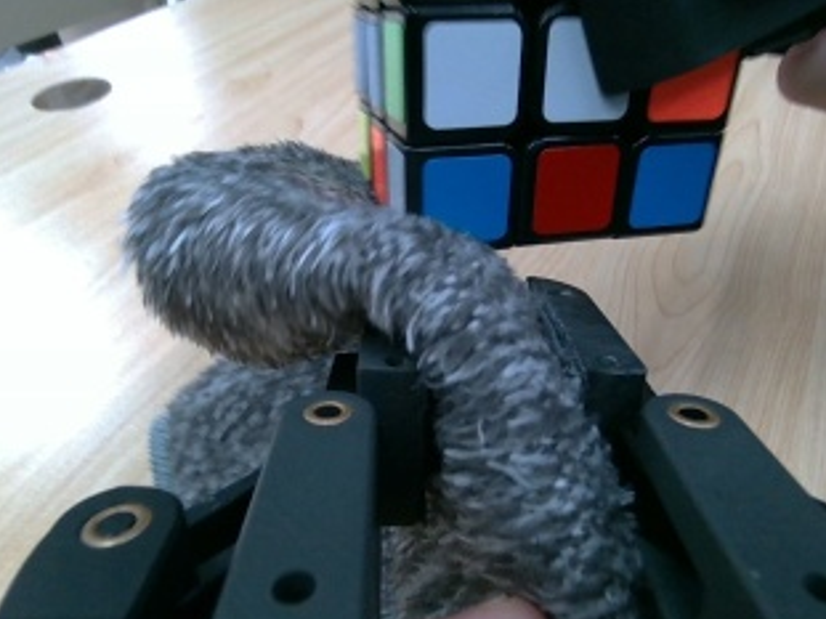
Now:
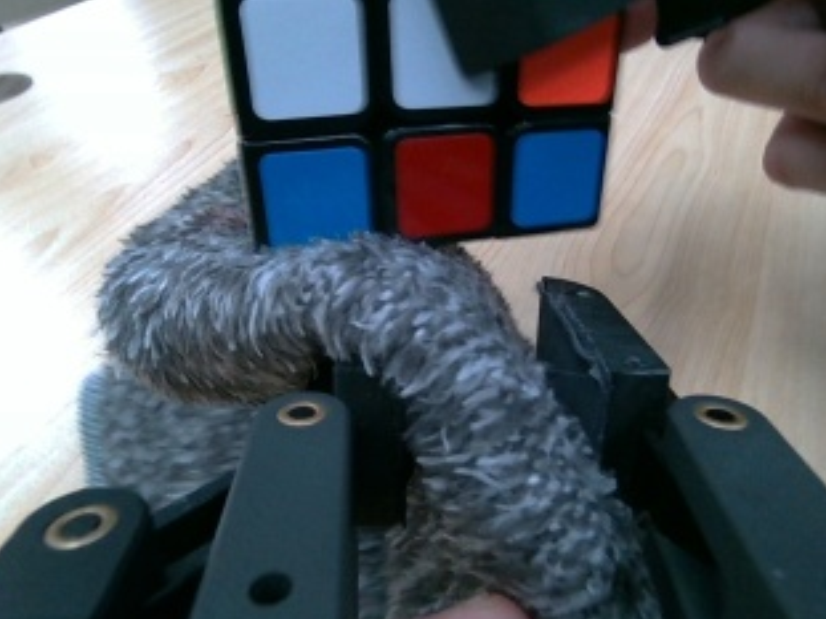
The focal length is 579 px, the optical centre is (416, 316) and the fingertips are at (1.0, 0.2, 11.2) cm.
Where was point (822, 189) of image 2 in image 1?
out of view
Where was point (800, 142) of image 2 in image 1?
out of view
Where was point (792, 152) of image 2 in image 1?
out of view
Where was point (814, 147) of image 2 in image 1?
out of view
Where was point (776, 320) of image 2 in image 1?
out of view
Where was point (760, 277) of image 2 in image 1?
[822, 285]
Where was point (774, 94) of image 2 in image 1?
out of view
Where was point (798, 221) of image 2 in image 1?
out of view
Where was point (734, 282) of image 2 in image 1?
[795, 291]
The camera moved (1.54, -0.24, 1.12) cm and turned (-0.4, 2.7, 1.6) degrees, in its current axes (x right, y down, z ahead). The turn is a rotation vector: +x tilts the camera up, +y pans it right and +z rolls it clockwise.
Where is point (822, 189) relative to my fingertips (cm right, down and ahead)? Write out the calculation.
Same point in image 1: out of view, so can't triangulate
Depth by eye ≈ 13.1 cm
Right of the camera = (x - centre x) × depth / focal length = (822 - 416) × 13.1 / 579 = 9.2 cm
Down from the camera = (y - centre y) × depth / focal length = (189 - 316) × 13.1 / 579 = -2.9 cm
From the fingertips = (right, down, depth) - fingertips = (9.2, -2.9, 13.1) - (1.0, 0.2, 11.2) = (8.2, -3.1, 1.9) cm
Between the fingers? no
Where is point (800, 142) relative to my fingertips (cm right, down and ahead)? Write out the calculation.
Same point in image 1: out of view, so can't triangulate
Depth by eye ≈ 12.9 cm
Right of the camera = (x - centre x) × depth / focal length = (800 - 416) × 12.9 / 579 = 8.6 cm
Down from the camera = (y - centre y) × depth / focal length = (142 - 316) × 12.9 / 579 = -3.9 cm
From the fingertips = (right, down, depth) - fingertips = (8.6, -3.9, 12.9) - (1.0, 0.2, 11.2) = (7.6, -4.1, 1.7) cm
Between the fingers? no
